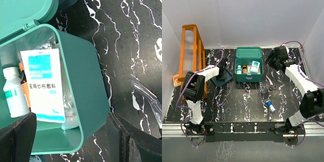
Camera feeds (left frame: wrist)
(1) Quick one: depth of the point at (119, 12)? Reply in plain English.
Solution: Looks like 30.4 cm.
(2) please estimate depth for the kit seen at (85, 88)
Reply in plain English.
Solution: Close to 24.3 cm.
(3) How far is the point at (91, 115) from where the picture was taken? Reply in plain English.
Solution: Close to 23.9 cm.
(4) What is the direct line distance between the point at (27, 129) and the kit seen at (85, 88)? Reply in plain English.
Solution: About 13.3 cm.
(5) Measure how far the point at (79, 123) and the point at (141, 79) are from each other. Reply in plain English.
Solution: That's roughly 13.9 cm.
(6) Estimate the camera's range to the point at (27, 129). Reply in plain English.
Solution: Around 11.9 cm.
